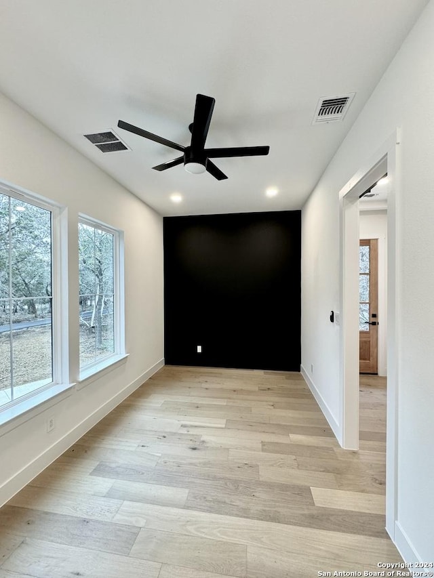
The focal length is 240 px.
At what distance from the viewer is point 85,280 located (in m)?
2.65

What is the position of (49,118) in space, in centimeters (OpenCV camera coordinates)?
(-131, -133, 190)

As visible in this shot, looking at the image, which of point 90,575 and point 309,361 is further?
point 309,361

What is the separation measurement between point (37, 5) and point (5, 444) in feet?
8.25

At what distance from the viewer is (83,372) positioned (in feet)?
8.40

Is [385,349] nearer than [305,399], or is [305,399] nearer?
[305,399]

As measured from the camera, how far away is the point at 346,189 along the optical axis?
2.07 metres

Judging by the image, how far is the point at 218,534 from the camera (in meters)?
1.42

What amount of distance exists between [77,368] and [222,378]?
221 centimetres

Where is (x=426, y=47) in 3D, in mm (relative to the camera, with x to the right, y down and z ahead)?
(977, -1131, 1140)

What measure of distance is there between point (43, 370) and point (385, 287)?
4.78 m

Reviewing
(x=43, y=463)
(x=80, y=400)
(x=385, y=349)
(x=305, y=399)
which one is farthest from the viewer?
(x=385, y=349)

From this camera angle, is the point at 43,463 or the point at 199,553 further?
the point at 43,463

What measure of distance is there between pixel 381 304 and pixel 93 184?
448cm

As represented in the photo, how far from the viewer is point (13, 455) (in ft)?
5.62

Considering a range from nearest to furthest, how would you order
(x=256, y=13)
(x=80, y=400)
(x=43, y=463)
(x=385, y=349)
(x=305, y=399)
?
(x=256, y=13), (x=43, y=463), (x=80, y=400), (x=305, y=399), (x=385, y=349)

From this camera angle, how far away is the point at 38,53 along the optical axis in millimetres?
1384

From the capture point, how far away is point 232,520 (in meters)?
1.50

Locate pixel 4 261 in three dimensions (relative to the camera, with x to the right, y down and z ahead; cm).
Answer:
(-156, -20, 179)

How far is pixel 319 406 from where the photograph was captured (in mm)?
2938

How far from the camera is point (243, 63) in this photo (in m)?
1.43

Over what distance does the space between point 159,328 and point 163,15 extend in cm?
388

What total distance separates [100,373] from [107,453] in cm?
81
